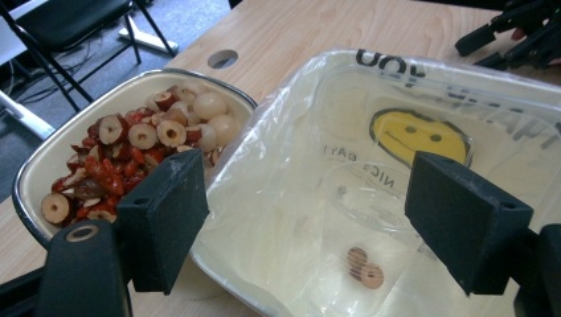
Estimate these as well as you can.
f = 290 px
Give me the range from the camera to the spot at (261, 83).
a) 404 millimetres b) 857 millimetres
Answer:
a
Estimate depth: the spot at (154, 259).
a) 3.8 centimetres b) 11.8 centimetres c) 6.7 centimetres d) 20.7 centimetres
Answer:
c
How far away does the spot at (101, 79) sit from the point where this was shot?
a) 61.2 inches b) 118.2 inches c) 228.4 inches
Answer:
a
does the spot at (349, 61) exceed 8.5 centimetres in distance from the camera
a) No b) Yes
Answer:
b
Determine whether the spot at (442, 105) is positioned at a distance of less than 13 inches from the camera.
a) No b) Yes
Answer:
b
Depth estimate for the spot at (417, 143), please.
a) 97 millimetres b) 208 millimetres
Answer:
b
